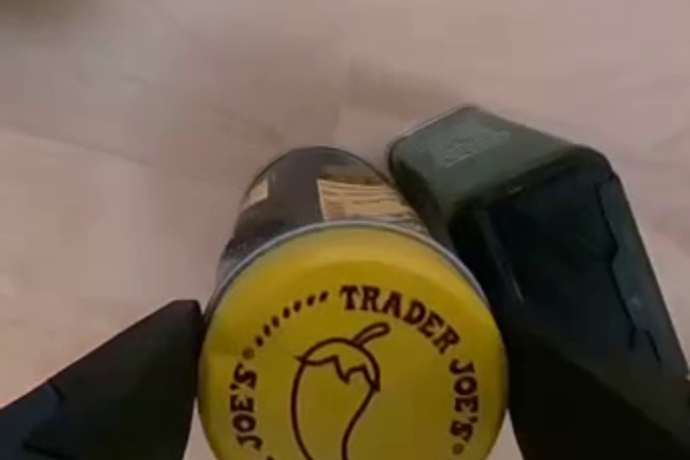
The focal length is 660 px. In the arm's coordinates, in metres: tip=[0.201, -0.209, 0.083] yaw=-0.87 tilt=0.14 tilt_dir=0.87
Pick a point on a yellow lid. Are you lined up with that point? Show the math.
Yellow lid: pixel (353, 373)
Going straight down, the gripper lands at: (351, 323)
Error right in the picture ~ -0.001 m
Error up in the picture ~ -0.002 m
Picture right, in the arm's axes = (cos(yaw), sin(yaw)) = (cos(-0.87), sin(-0.87)) = (0.645, -0.764)
Picture up, in the arm's axes = (-sin(yaw), cos(yaw)) = (0.764, 0.645)
Move = error right * picture right + error up * picture up = -0.001 * (0.645, -0.764) + (-0.002) * (0.764, 0.645) = (-0.002, -0.001) m
New position = tip + move = (0.201, -0.209) + (-0.002, -0.001) = (0.199, -0.210) m
Distance to move = sqrt((-0.002)**2 + (-0.001)**2) = 0.002 m
Lined up (within 0.02 m)? 0.002 < 0.02, so yes
